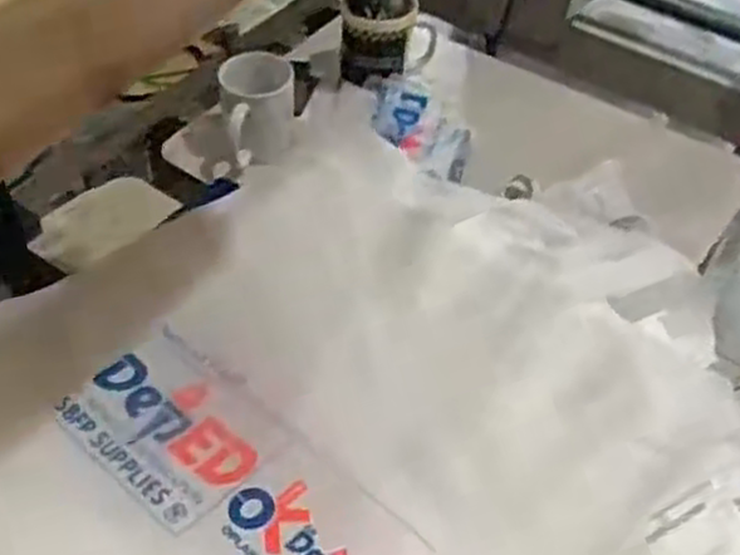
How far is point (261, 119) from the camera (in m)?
0.90
